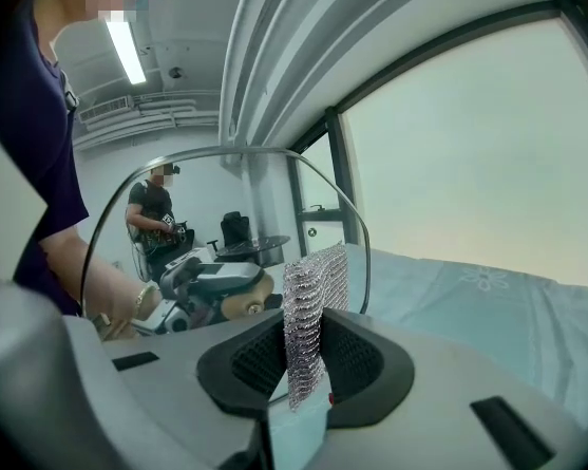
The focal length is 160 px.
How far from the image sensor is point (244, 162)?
2.450m

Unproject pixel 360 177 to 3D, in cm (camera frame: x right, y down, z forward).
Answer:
(50.3, -43.5, 111.0)

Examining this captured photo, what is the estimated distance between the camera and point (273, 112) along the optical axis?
1395 millimetres

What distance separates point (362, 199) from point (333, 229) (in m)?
0.461

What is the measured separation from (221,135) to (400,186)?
6.496 feet

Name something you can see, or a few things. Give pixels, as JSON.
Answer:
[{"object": "silvery mesh scourer", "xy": [314, 315]}]

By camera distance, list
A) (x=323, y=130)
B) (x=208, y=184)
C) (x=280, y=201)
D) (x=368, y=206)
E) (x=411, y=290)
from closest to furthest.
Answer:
(x=411, y=290), (x=368, y=206), (x=323, y=130), (x=280, y=201), (x=208, y=184)

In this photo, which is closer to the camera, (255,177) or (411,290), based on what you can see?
(411,290)

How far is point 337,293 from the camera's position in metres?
0.111

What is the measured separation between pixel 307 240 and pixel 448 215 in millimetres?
1581

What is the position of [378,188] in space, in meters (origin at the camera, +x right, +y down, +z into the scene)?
(0.576, -0.318, 0.980)

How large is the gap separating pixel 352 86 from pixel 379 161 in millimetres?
572

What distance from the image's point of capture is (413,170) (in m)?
0.722

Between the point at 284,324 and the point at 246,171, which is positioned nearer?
the point at 284,324

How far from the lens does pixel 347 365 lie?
7.0cm

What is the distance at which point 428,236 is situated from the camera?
72.4 cm

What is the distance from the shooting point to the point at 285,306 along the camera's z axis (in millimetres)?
87

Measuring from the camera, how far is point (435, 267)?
1.338 ft
